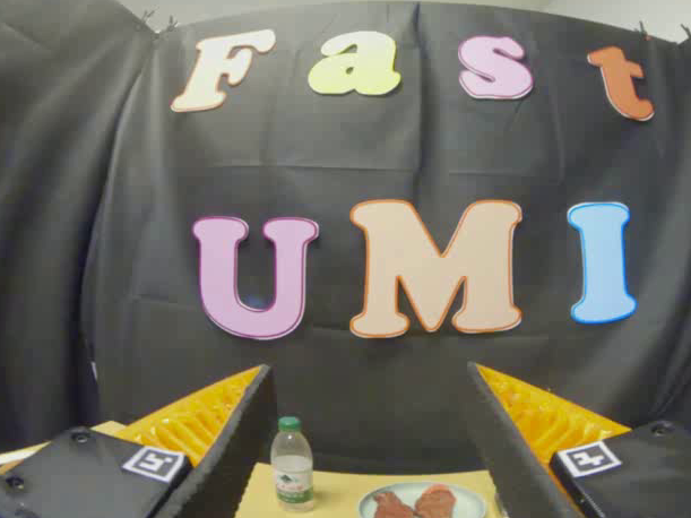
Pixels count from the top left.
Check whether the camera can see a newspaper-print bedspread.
No.
